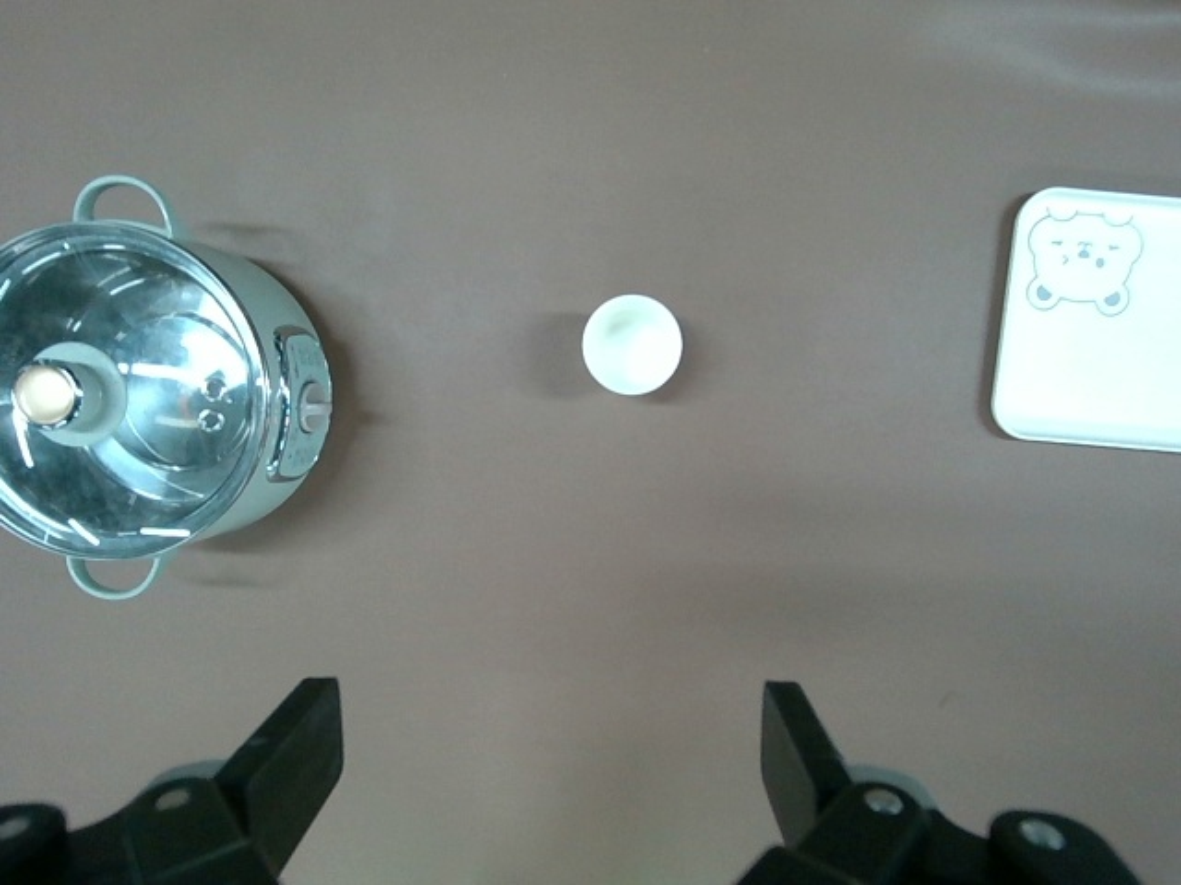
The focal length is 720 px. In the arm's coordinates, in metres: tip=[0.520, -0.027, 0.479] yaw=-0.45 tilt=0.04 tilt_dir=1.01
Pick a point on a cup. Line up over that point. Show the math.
Cup: at (633, 342)
Spot straight below the gripper: (584, 491)
Error right in the picture ≈ 0.042 m
Error up in the picture ≈ 0.126 m
Picture right, in the arm's axes = (cos(yaw), sin(yaw)) = (cos(-0.45), sin(-0.45)) = (0.900, -0.435)
Picture up, in the arm's axes = (-sin(yaw), cos(yaw)) = (0.435, 0.900)
Move = error right * picture right + error up * picture up = 0.042 * (0.900, -0.435) + 0.126 * (0.435, 0.900) = (0.093, 0.095) m
New position = tip + move = (0.520, -0.027) + (0.093, 0.095) = (0.613, 0.068) m
Length of the move = sqrt(0.093^2 + 0.095^2) = 0.133 m
Lined up already (within 0.02 m)? 0.133 >= 0.02, so no
